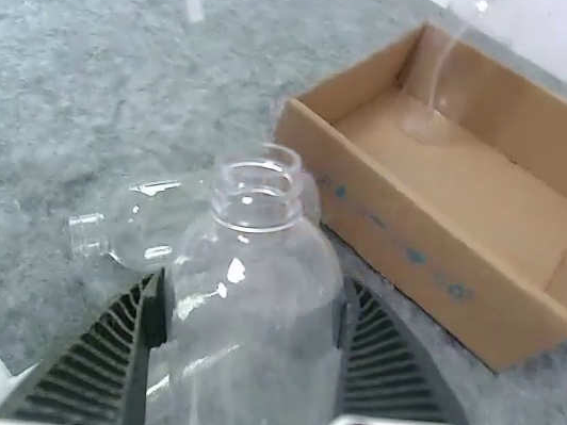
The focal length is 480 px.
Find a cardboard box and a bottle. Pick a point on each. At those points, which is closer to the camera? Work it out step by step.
Cardboard box: at (414, 205), depth: about 22.3 cm
Bottle: at (253, 283), depth: about 11.8 cm
Compare the depths: 11.8 < 22.3
Answer: bottle
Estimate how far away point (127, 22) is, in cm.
39.2
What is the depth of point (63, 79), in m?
0.33
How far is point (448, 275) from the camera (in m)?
0.23
